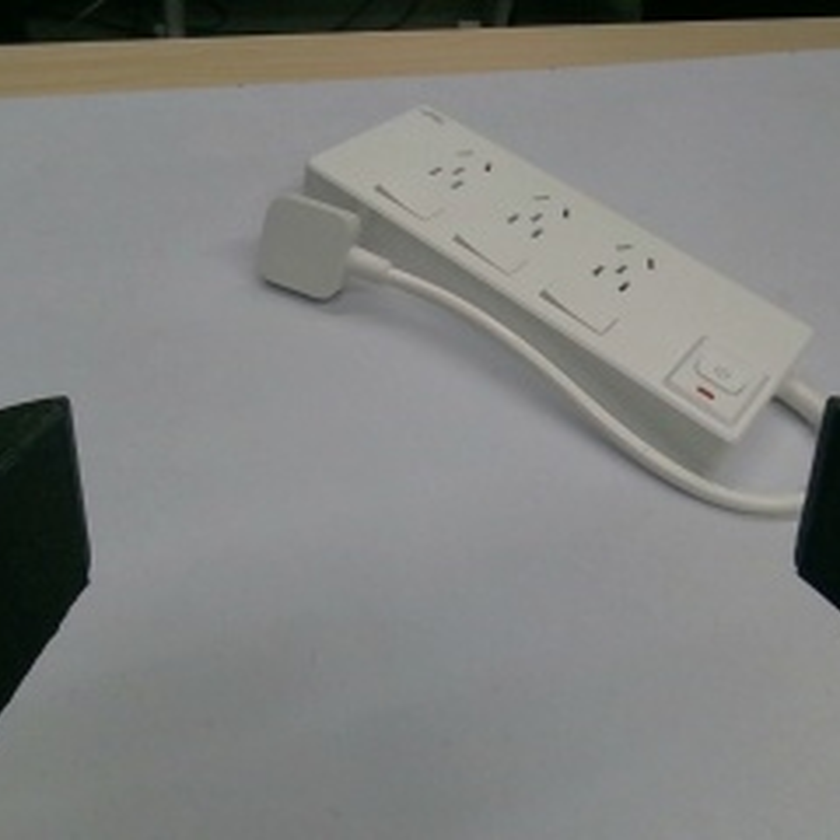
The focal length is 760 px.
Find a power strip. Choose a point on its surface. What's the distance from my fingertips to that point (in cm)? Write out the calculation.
Where the fingertips would meet: at (459, 434), depth ≈ 11.2 cm
Power strip: at (677, 348), depth ≈ 29.2 cm
Ahead = object depth - fingertip depth = 29.2 - 11.2 = 18.0 cm
Right of the fingertips ≈ 10.0 cm
Down from the fingertips ≈ -3.0 cm
Total distance = √(ahead² + right² + down²) = √(18.0² + 10.0² + (-3.0)²) = 20.8 cm
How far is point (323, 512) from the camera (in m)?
0.25
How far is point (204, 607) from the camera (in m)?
0.23
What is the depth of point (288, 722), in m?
0.21
